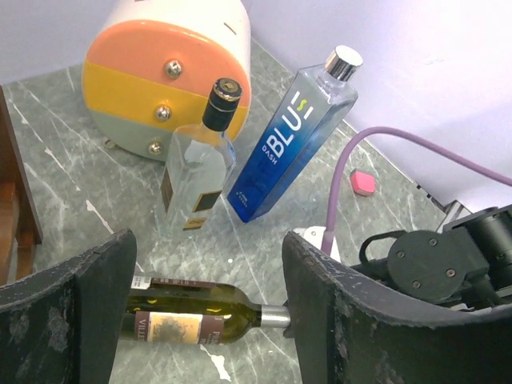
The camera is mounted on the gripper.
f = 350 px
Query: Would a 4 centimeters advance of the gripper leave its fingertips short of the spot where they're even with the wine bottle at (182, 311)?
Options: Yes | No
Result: Yes
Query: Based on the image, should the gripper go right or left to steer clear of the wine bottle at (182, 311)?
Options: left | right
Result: right
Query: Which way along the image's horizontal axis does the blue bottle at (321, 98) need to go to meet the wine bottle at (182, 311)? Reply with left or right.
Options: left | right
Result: left
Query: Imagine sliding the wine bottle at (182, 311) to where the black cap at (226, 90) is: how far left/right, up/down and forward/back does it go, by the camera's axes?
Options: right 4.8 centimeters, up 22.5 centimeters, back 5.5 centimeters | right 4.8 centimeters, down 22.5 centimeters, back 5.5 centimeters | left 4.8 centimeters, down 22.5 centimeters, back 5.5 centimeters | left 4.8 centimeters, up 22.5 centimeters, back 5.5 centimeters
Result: right 4.8 centimeters, up 22.5 centimeters, back 5.5 centimeters
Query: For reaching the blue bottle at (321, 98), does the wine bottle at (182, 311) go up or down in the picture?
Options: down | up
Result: up
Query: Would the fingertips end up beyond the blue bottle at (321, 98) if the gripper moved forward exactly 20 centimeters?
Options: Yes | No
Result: No
